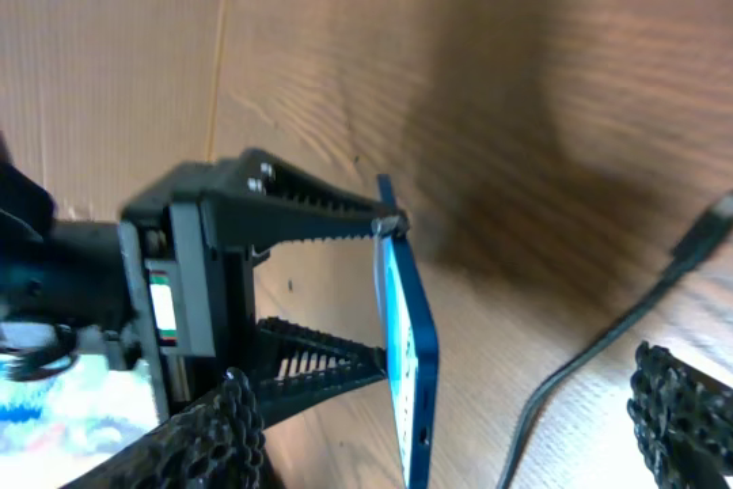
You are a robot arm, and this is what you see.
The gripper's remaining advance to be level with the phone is 49 millimetres.
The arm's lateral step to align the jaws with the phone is 8 millimetres left.
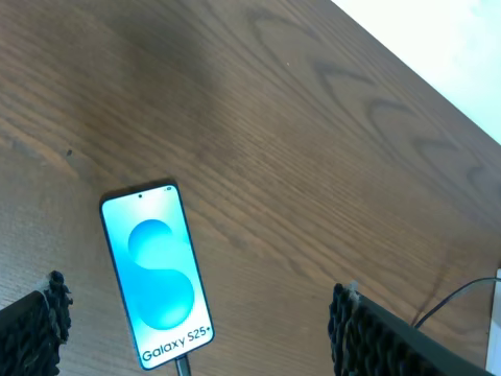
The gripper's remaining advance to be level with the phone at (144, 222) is 189 millimetres.
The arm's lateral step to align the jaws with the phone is 51 millimetres left.
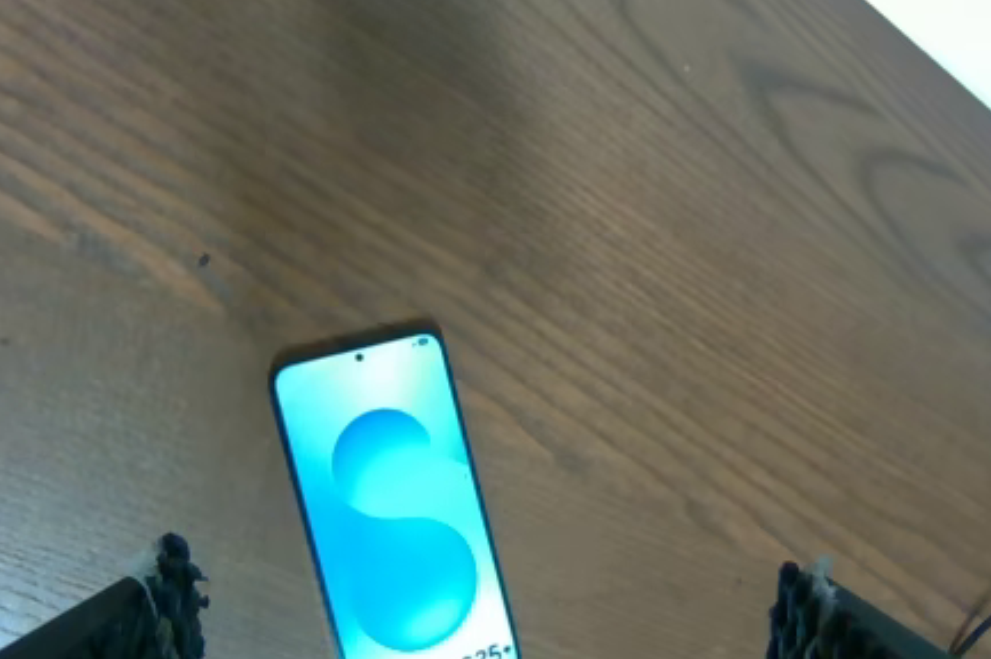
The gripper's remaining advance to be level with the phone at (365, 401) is 193 millimetres.
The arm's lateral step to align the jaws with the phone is 51 millimetres left.
